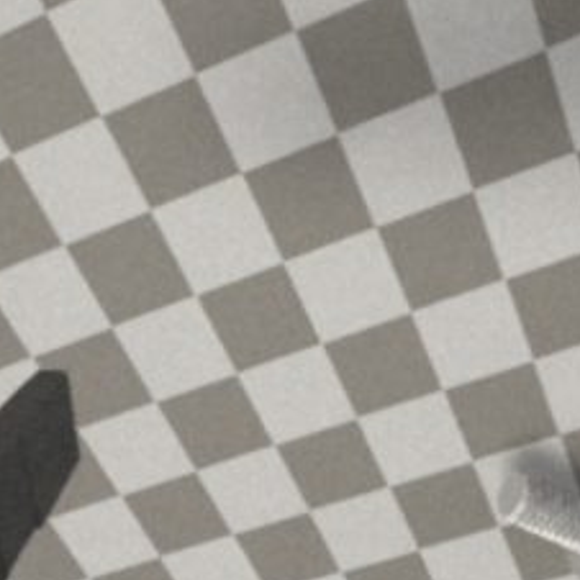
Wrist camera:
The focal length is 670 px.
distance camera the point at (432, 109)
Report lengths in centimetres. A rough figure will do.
~22 centimetres
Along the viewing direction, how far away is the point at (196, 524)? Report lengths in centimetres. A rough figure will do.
~31 centimetres
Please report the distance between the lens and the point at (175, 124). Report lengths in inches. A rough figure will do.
~9 inches
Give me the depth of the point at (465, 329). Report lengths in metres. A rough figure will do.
~0.25 metres
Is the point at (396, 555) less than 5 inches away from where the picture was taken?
No
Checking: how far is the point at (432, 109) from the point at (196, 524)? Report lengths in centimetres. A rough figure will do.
~21 centimetres
